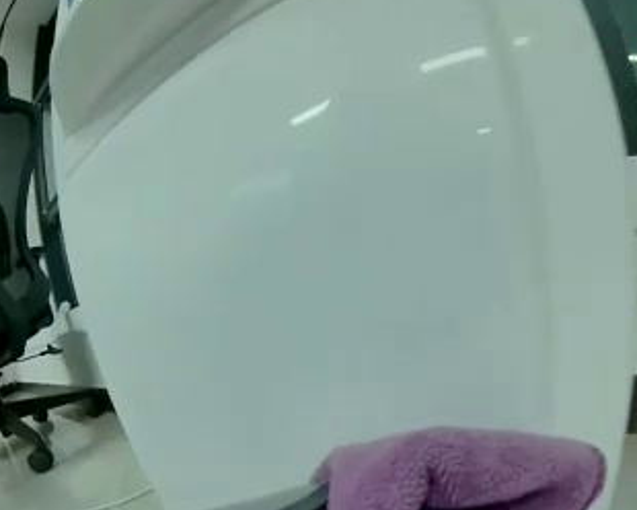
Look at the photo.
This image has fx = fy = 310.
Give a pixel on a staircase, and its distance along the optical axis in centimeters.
Staircase not visible
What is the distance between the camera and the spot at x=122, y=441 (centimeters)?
71.9
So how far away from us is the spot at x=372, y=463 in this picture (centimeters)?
7.4
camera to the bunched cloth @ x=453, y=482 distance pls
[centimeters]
6.5
